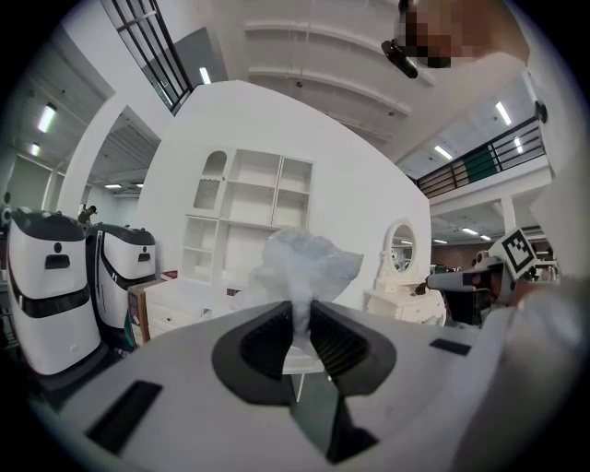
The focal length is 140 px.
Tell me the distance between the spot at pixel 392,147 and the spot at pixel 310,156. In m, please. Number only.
5.452
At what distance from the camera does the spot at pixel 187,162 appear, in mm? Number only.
1232
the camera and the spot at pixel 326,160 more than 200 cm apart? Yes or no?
no
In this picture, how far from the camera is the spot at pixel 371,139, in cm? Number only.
456.1
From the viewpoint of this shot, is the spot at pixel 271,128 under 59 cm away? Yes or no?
no
